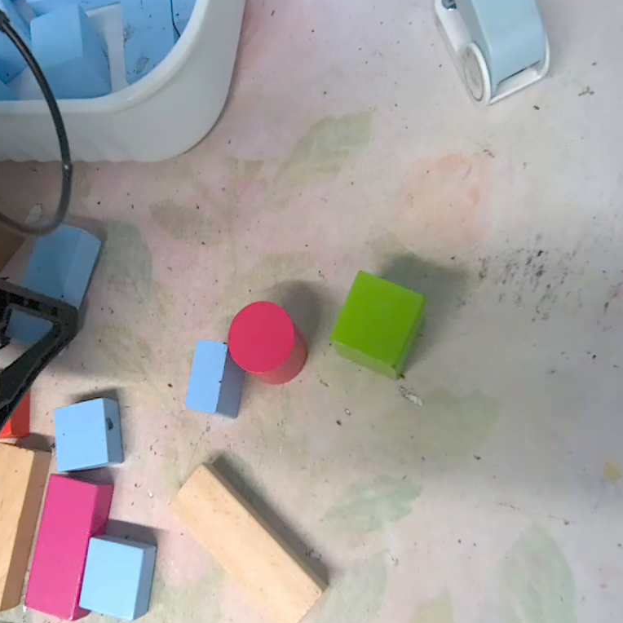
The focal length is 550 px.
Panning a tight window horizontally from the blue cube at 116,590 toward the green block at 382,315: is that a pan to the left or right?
right
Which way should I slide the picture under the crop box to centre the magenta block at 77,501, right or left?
right
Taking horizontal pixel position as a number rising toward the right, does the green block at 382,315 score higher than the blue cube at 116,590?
yes
